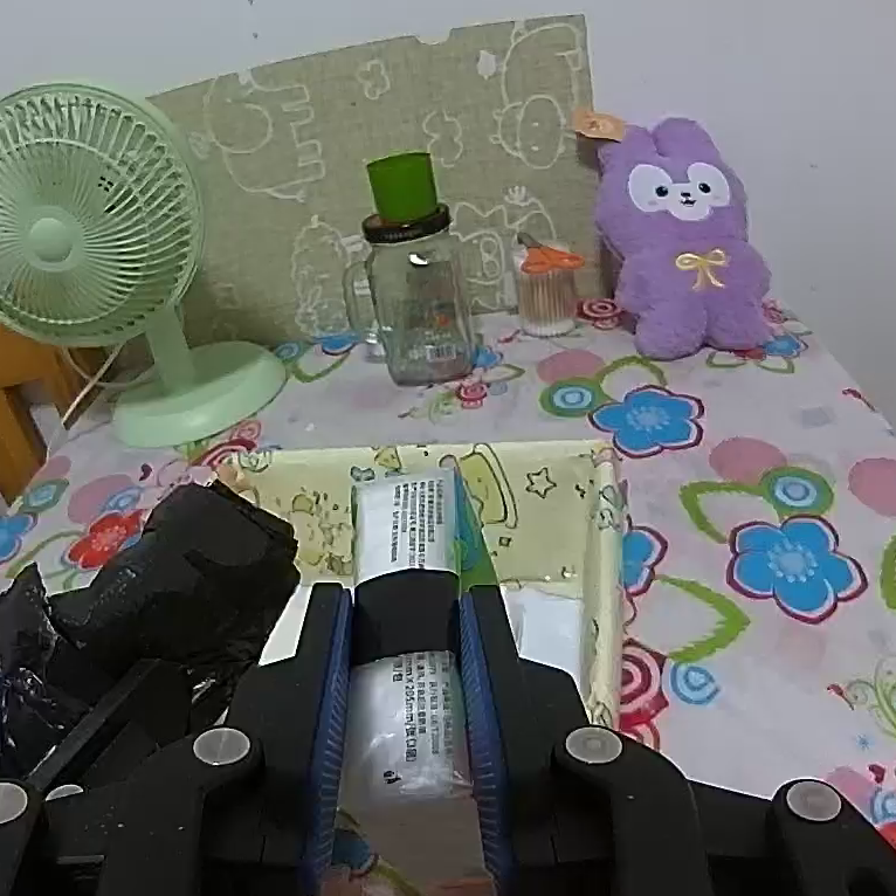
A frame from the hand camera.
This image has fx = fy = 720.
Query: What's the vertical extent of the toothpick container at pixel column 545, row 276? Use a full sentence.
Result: The toothpick container at pixel column 545, row 276 stands 79 millimeters high.
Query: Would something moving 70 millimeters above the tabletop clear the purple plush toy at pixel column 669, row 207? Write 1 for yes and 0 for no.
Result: 0
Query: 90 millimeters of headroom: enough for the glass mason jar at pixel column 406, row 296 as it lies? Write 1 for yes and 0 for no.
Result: 0
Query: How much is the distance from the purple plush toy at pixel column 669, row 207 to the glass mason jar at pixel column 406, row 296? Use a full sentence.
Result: In the real scene, the purple plush toy at pixel column 669, row 207 and the glass mason jar at pixel column 406, row 296 are separated by 232 millimeters, point to point.
